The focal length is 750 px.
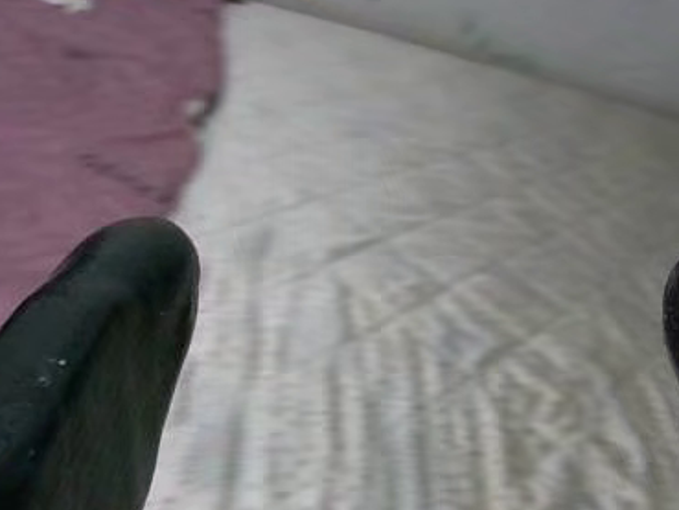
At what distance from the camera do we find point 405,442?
600mm

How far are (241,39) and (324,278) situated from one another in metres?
0.559

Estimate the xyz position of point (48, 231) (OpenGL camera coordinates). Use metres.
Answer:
(-0.249, 0.021, -0.658)

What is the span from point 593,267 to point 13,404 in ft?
2.937

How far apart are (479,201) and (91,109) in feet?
1.553

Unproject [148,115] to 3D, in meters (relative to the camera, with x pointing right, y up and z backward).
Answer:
(-0.215, 0.158, -0.854)

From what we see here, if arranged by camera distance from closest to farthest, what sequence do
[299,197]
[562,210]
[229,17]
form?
[299,197] < [562,210] < [229,17]

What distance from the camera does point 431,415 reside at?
0.631m

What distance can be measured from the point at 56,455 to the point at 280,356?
58.1 centimetres

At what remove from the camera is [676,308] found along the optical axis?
99 millimetres

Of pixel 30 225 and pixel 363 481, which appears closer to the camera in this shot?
pixel 363 481

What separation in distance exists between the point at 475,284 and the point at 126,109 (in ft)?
1.428

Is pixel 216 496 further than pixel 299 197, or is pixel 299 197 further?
pixel 299 197

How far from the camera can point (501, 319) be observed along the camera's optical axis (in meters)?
0.762

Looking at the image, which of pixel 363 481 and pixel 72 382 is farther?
pixel 363 481

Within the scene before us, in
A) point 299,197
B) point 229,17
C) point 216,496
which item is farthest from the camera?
point 229,17

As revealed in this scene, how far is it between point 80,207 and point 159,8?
473 millimetres

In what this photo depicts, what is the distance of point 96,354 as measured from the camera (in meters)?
0.071

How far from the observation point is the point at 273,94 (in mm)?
1029

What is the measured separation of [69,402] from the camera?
66mm

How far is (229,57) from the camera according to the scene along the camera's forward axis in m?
1.088

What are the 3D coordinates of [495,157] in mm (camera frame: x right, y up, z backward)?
(226, 140, -1067)

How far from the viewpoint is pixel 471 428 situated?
0.632 metres
